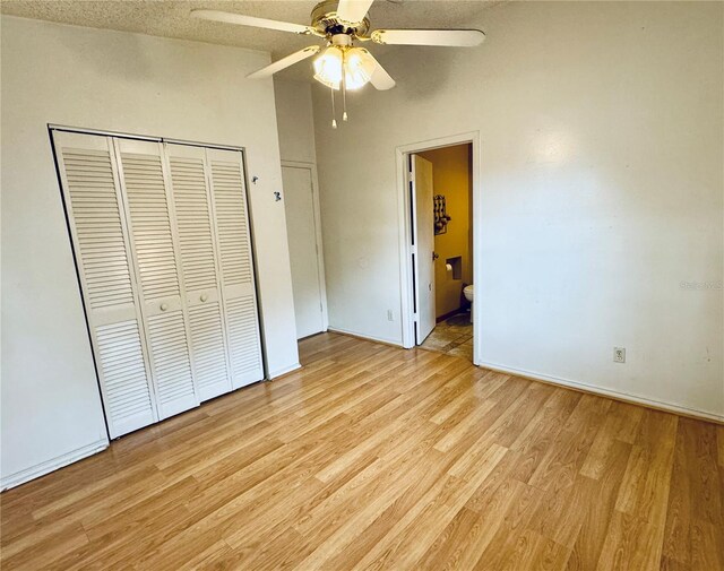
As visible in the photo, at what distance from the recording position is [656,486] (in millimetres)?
1747

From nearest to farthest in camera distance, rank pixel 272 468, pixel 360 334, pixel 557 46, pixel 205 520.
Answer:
pixel 205 520 → pixel 272 468 → pixel 557 46 → pixel 360 334

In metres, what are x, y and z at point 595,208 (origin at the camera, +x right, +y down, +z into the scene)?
(1.62, -0.53, 2.46)

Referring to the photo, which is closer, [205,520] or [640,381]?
[205,520]

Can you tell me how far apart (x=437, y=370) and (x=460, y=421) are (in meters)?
0.83

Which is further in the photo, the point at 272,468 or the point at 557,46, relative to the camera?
the point at 557,46

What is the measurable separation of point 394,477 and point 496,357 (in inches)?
64.7

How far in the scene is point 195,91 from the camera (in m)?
2.55

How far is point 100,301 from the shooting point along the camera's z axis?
2.25 m

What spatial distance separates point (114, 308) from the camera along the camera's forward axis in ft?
7.59

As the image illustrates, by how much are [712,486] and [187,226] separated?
340 cm

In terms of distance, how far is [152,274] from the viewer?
8.04 ft

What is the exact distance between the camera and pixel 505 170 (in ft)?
9.27

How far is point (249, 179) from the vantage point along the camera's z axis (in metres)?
2.89

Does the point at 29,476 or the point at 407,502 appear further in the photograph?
the point at 29,476

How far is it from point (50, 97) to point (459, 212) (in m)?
4.44

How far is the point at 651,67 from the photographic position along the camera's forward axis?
7.11ft

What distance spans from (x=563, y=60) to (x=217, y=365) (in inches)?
133

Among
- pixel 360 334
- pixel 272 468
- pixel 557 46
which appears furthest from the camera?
pixel 360 334

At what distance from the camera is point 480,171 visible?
294 centimetres

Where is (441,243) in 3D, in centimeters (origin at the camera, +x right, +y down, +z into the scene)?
(109, -57, 488)

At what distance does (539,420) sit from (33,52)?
3.71m

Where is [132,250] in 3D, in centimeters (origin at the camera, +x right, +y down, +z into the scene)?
(-152, -23, 236)
